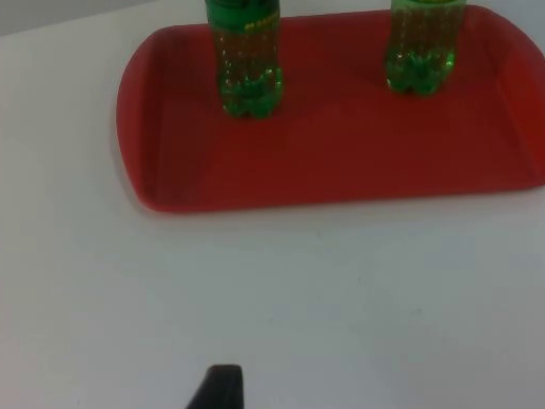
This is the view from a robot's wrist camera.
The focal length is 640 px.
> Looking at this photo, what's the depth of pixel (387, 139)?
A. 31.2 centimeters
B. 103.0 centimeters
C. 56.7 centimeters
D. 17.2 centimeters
C. 56.7 centimeters
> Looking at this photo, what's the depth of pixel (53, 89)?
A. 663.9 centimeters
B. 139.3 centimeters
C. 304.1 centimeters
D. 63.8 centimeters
D. 63.8 centimeters
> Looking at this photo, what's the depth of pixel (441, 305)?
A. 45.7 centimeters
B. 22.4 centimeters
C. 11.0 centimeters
A. 45.7 centimeters
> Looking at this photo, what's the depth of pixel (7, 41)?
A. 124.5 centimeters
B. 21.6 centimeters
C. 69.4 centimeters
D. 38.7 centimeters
C. 69.4 centimeters
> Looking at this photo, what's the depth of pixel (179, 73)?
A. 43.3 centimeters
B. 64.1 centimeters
B. 64.1 centimeters
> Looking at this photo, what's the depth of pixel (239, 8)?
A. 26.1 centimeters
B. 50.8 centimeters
B. 50.8 centimeters
